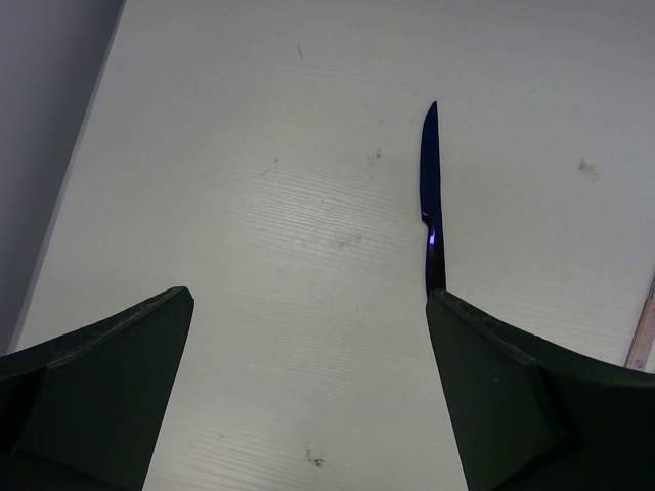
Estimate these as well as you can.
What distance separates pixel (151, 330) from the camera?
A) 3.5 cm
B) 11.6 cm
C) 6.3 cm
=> B) 11.6 cm
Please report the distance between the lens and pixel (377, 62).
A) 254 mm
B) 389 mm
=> B) 389 mm
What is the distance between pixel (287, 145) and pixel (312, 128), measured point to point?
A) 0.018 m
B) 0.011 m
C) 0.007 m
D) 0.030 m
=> D) 0.030 m
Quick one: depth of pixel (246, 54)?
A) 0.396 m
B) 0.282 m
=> A) 0.396 m
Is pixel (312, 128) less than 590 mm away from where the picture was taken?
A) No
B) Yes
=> B) Yes
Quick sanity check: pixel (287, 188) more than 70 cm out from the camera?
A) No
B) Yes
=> A) No
